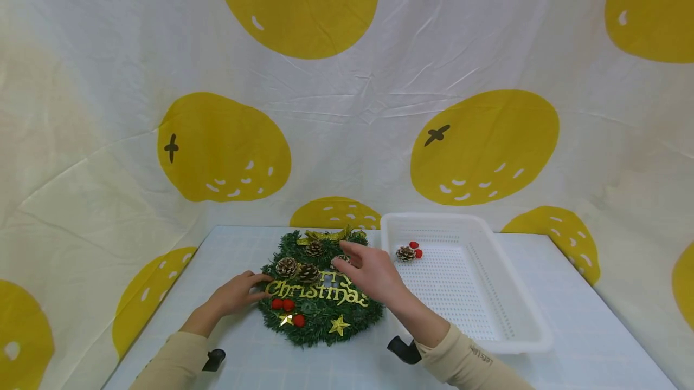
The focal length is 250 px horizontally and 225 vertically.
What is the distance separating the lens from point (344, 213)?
2.394ft

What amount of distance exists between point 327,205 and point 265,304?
0.312 meters

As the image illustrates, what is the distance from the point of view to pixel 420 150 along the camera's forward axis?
585 millimetres

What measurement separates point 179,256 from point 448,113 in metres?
0.722

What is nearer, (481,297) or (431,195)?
(481,297)

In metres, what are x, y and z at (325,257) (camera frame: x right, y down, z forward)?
(-0.055, 0.176, 0.625)

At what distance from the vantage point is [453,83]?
1.613 ft

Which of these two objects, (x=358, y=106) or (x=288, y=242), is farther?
(x=288, y=242)

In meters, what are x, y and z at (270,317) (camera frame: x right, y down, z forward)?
(-0.162, 0.287, 0.523)

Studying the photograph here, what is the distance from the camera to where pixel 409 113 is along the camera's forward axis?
53.2cm

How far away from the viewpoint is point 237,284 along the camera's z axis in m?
0.524

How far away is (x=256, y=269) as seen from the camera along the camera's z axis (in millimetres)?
638

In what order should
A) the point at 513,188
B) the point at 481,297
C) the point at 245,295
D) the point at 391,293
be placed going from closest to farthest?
the point at 391,293 < the point at 245,295 < the point at 481,297 < the point at 513,188

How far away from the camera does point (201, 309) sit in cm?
43.8

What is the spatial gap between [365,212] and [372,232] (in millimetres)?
80

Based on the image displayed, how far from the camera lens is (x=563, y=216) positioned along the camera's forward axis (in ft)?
2.165

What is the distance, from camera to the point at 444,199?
0.676 meters

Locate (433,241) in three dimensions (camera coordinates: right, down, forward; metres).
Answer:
(0.237, 0.145, 0.694)

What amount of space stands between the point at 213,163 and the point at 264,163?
0.412 ft

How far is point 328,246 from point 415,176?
0.962 feet

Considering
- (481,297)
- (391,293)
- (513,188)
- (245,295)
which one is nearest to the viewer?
(391,293)

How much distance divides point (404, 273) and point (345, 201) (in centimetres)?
26.0

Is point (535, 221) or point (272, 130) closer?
point (272, 130)
